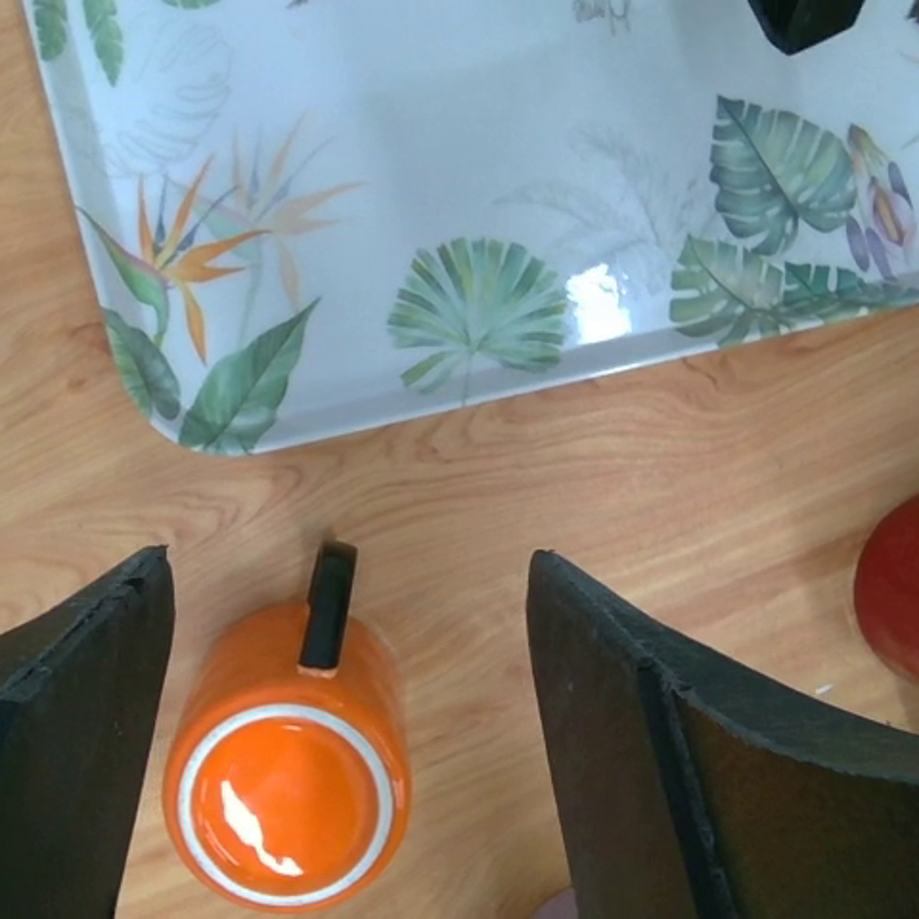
**Of two statements, 'the mug at 288,766 is left of the centre' and 'the mug at 288,766 is right of the centre', which is false, the first or the second?
[A] the first [B] the second**
[B]

**With 12 o'clock as straight ahead, which is closer to the direction of the mug at 288,766 for a viewer at the camera looking where it looks: 3 o'clock or 9 o'clock?
[A] 9 o'clock [B] 3 o'clock**
[A]

